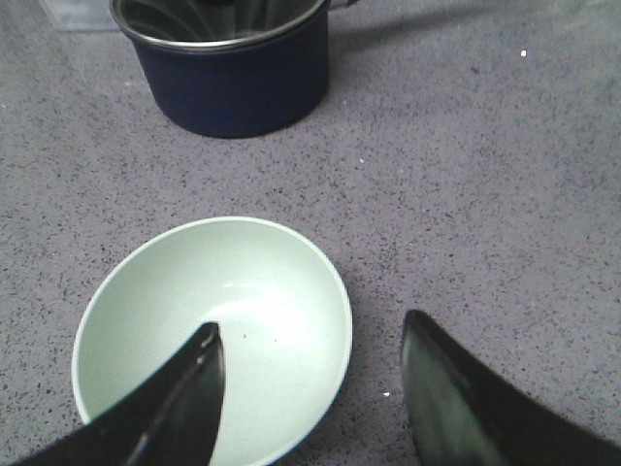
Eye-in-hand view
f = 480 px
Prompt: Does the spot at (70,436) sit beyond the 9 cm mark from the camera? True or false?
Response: false

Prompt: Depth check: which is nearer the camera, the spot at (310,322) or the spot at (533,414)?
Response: The spot at (310,322) and the spot at (533,414) differ in depth, and the closer of them is the spot at (533,414).

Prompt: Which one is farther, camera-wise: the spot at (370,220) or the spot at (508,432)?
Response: Measured from the camera, the farther of the spot at (370,220) and the spot at (508,432) is the spot at (370,220).

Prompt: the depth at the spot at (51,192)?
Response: From the lens, the spot at (51,192) is about 36.8 cm away.

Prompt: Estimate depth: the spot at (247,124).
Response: The depth of the spot at (247,124) is 38.0 cm.

